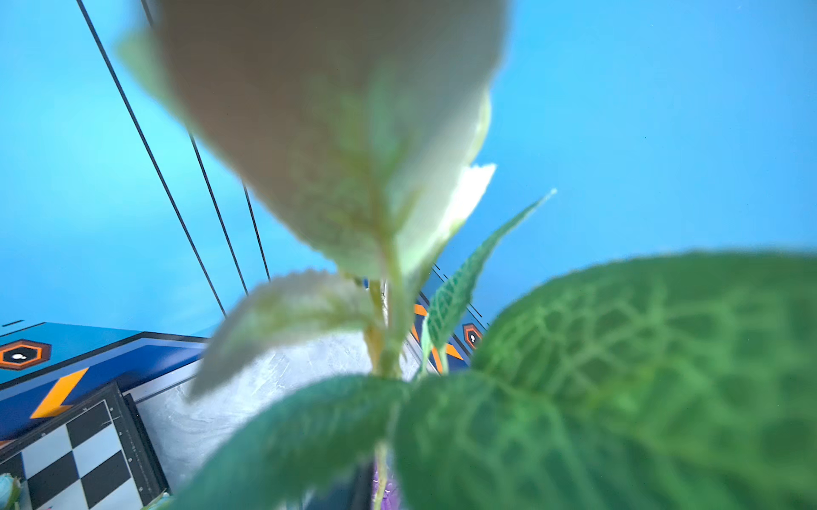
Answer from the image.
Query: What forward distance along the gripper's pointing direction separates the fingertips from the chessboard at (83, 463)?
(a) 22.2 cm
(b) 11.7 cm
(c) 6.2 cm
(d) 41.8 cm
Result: b
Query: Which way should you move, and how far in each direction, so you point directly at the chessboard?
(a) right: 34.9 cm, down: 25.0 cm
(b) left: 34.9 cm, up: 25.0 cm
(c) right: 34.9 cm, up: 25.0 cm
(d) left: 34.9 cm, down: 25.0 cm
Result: d
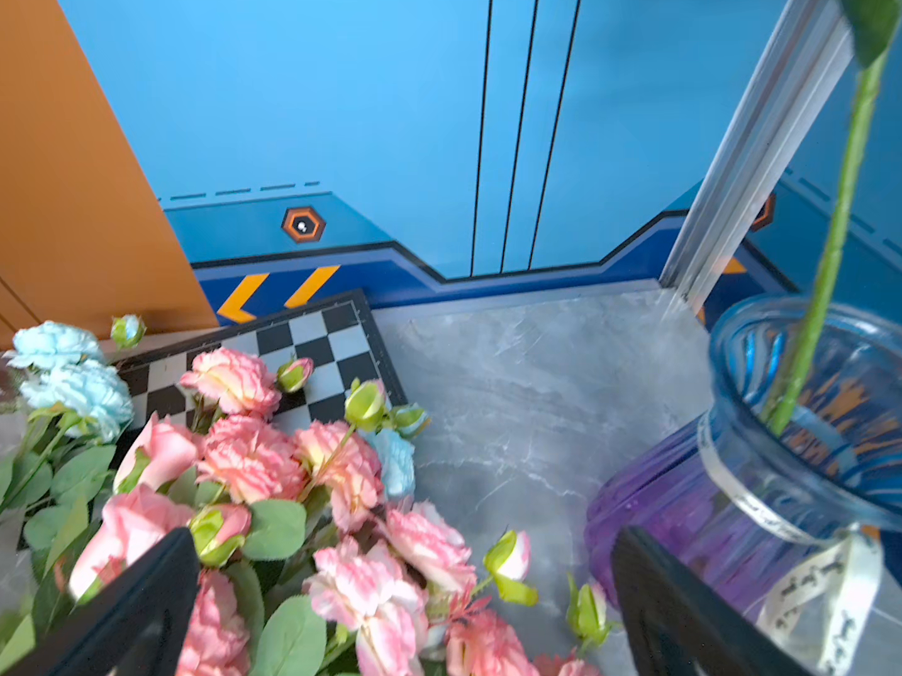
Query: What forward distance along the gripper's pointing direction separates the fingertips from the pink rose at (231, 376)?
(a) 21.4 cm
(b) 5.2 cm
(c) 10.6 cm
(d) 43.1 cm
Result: a
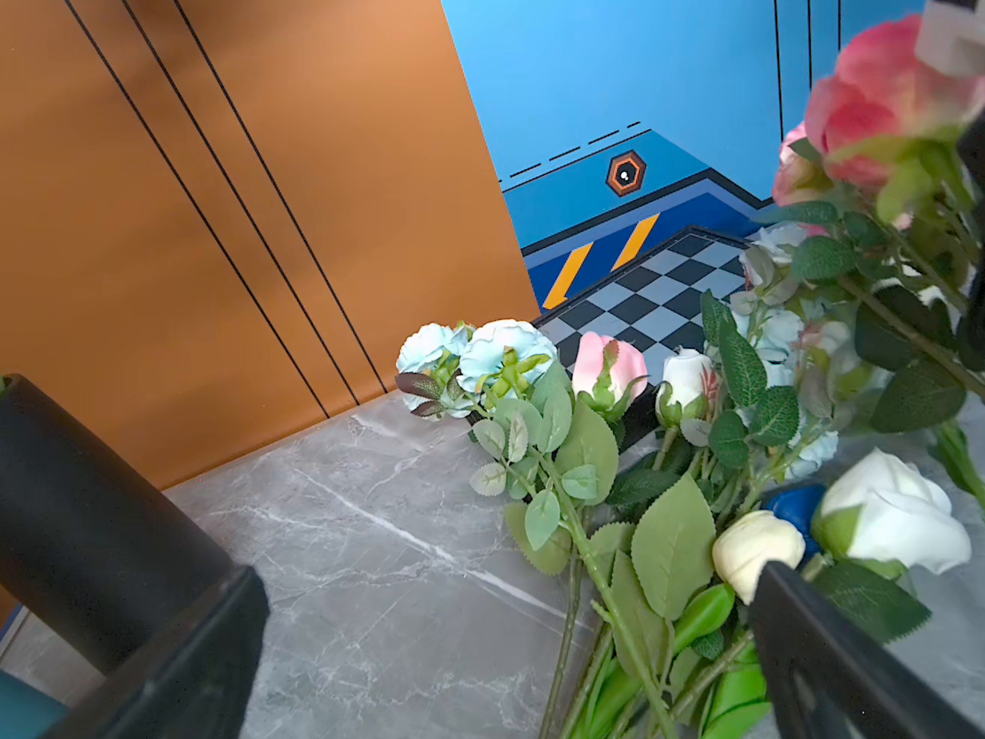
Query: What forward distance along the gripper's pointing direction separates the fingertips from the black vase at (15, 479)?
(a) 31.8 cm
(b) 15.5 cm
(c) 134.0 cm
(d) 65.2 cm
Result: b
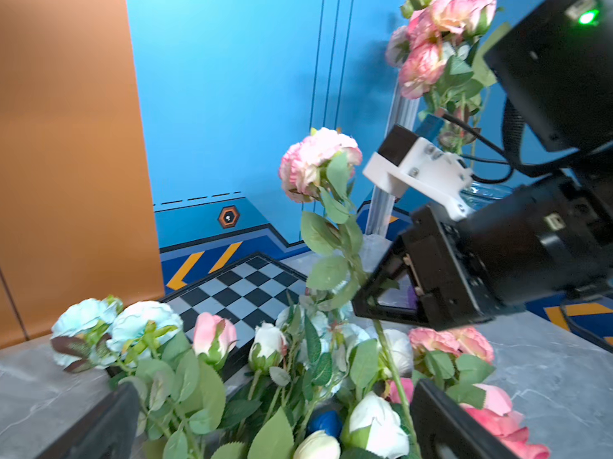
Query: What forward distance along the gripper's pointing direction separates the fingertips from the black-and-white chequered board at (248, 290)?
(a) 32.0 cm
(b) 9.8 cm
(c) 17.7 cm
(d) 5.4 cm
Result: a
